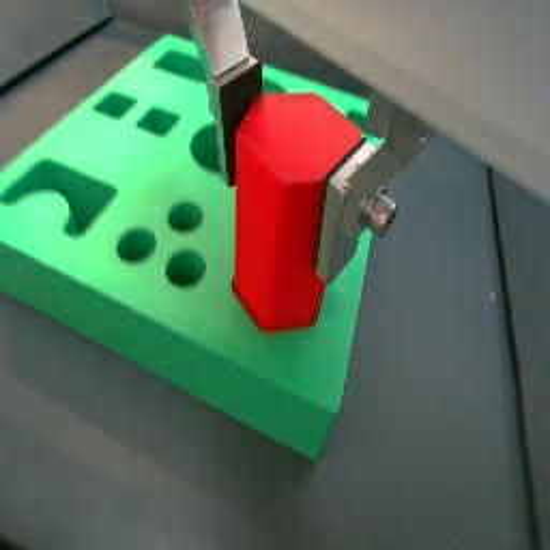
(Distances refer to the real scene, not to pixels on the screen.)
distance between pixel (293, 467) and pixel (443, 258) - 18.4 cm
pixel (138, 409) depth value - 19.3 cm
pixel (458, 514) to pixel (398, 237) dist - 16.2 cm
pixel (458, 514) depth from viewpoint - 17.9 cm
